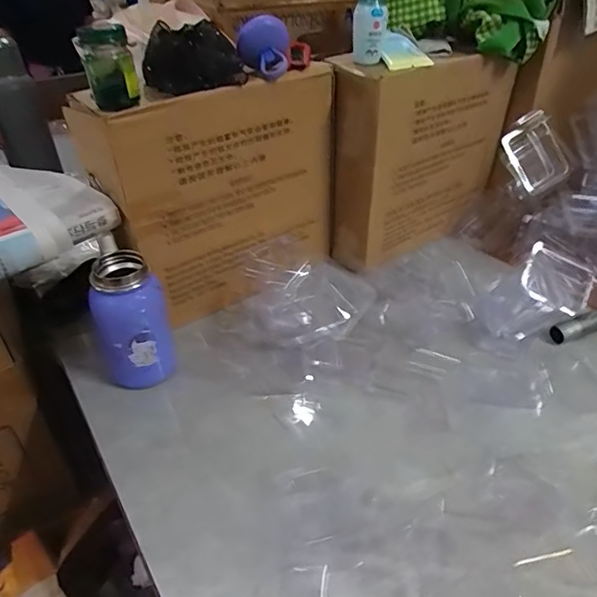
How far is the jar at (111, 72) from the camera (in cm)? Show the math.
Edge pixels: (95, 23), (121, 110)
True size ≈ 8.3 cm
Size in pixels = √((121 − 95)² + (110 − 23)²) = 91 px
Focal length ≈ 480 px
Distance = focal length × true size ÷ size in pixels = 480 × 8.3 ÷ 91 = 43.8 cm
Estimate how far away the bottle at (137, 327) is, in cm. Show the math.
Edge pixels: (114, 251), (148, 388)
True size ≈ 14.8 cm
Size in pixels = √((148 − 114)² + (388 − 251)²) = 141 px
Distance = focal length × true size ÷ size in pixels = 480 × 14.8 ÷ 141 = 50.4 cm
